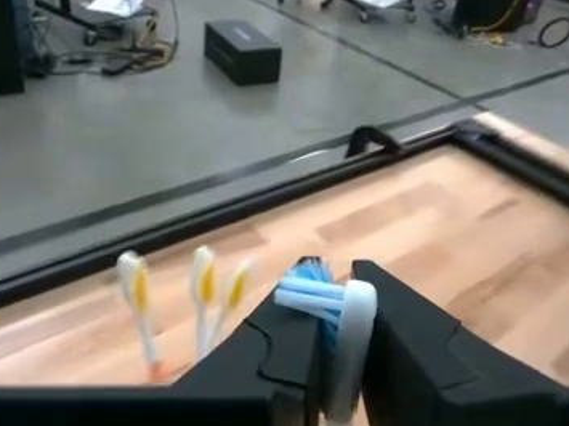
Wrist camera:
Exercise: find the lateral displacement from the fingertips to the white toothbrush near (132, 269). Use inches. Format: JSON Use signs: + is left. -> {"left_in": 4}
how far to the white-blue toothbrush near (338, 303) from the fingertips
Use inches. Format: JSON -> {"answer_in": 1}
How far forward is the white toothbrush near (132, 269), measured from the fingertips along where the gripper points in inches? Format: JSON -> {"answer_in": 6}
